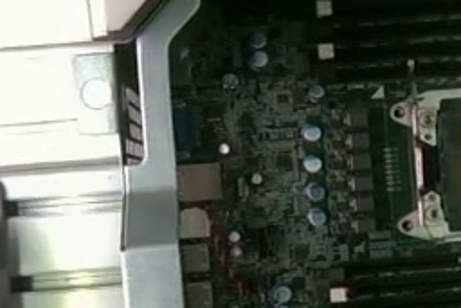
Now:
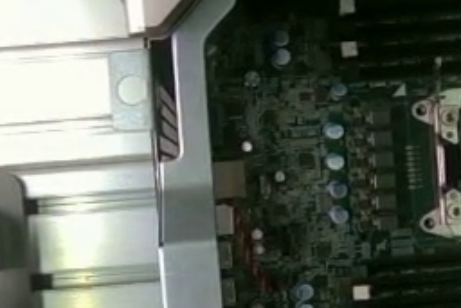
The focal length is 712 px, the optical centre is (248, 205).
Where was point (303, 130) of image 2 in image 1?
[281, 132]
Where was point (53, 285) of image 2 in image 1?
[33, 287]
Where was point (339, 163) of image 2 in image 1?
[317, 165]
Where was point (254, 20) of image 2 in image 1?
[232, 22]
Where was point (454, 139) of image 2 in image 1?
[432, 141]
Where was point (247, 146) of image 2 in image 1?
[225, 149]
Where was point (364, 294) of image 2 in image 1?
[341, 296]
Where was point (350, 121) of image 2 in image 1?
[328, 123]
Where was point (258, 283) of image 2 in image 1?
[235, 286]
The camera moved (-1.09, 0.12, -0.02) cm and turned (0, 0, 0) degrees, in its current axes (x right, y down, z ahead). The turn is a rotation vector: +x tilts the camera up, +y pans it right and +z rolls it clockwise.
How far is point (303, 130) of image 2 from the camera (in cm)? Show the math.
Same point in image 1: (281, 132)
Lens distortion: small
Corrected for the turn = (281, 132) rotated by (0, 0, 0) degrees = (281, 132)
Shift in x = 281 − 303 = -22 px
Pixels from centre = 281 − 248 = 33 px
Depth = (focal length × move right − pixels from centre × move ahead) ÷ shift = (712 × (-1.09) − 33 × (-0.02)) ÷ (-22) = (-776.08 − (-0.66)) ÷ (-22) = -775.42 ÷ (-22) = 35.2 cm
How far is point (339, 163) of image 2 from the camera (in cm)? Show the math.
Same point in image 1: (317, 165)
Lens distortion: small
Corrected for the turn = (317, 165) rotated by (0, 0, 0) degrees = (317, 165)
Shift in x = 317 − 339 = -22 px
Pixels from centre = 317 − 248 = 69 px
Depth = (focal length × move right − pixels from centre × move ahead) ÷ shift = (712 × (-1.09) − 69 × (-0.02)) ÷ (-22) = (-776.08 − (-1.38)) ÷ (-22) = -774.7 ÷ (-22) = 35.2 cm
